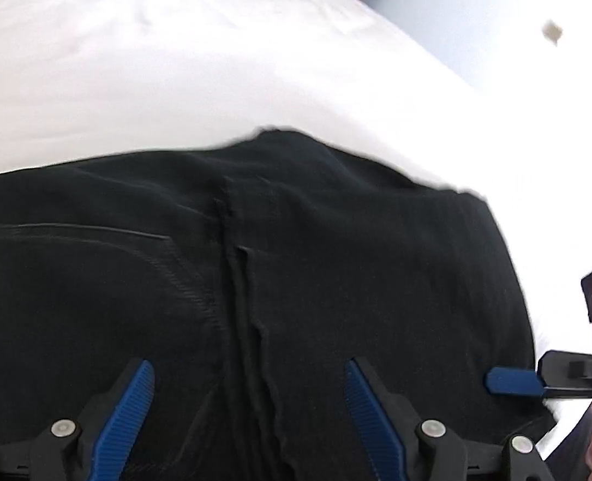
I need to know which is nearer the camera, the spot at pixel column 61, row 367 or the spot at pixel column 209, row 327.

The spot at pixel column 61, row 367

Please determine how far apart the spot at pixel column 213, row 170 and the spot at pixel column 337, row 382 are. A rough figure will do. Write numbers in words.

One hundred thirty-six millimetres

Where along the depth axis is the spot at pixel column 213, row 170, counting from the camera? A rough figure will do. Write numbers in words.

One hundred ninety-two millimetres

